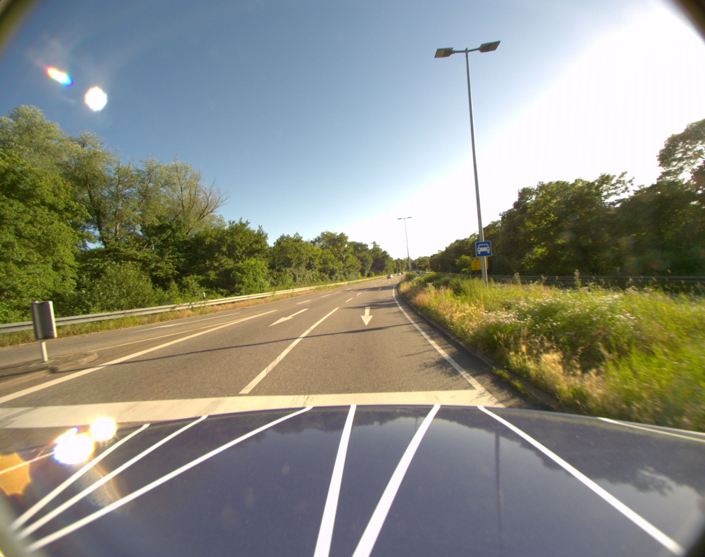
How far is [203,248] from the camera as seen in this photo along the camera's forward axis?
3115 cm

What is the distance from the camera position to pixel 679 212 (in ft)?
112

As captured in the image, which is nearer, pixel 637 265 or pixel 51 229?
pixel 51 229

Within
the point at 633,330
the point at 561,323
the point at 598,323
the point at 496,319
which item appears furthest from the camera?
the point at 496,319

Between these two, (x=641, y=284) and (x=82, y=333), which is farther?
(x=641, y=284)

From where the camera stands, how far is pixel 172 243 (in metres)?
29.7

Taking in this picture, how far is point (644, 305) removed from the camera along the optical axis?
502 centimetres

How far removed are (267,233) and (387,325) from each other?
103 feet

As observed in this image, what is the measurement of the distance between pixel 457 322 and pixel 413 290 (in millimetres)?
10779

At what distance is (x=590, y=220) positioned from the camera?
1930cm

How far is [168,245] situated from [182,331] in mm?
26524

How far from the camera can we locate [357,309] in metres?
12.7

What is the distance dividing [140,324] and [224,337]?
6965 millimetres

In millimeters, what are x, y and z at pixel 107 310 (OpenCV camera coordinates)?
(-15665, 1867, 15763)

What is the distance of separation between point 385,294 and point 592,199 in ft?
56.9

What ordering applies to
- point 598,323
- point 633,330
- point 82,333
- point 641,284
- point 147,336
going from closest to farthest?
point 633,330
point 598,323
point 147,336
point 82,333
point 641,284

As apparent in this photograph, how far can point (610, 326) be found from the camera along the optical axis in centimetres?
388

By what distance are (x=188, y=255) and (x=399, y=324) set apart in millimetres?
31969

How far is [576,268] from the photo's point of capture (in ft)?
79.9

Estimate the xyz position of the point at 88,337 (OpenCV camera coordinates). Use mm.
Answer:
(-10484, 2240, 9794)

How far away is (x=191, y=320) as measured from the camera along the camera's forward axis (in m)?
13.0

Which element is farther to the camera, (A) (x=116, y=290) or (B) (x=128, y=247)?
(B) (x=128, y=247)

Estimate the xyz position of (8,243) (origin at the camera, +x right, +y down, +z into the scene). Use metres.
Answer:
(-17.06, -1.89, 12.23)
